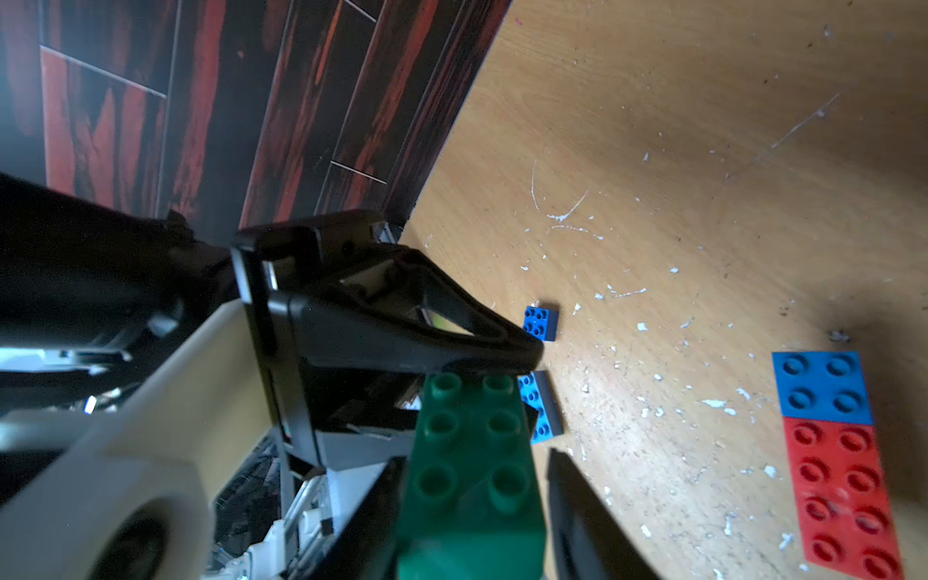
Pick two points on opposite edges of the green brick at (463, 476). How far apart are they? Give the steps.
True span ≈ 3.1 cm
Opposite edges: (404, 476), (536, 476)
Span in the image = 536 − 404 = 132 px
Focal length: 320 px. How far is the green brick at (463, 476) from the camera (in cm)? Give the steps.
Depth = focal length × true span / span in the image = 320 × 3.1 / 132 = 7.5 cm
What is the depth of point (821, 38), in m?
0.223
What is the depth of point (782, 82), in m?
0.236
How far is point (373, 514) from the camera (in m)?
0.070
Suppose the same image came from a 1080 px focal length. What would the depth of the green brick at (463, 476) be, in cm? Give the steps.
Depth = focal length × true span / span in the image = 1080 × 3.1 / 132 = 25.4 cm
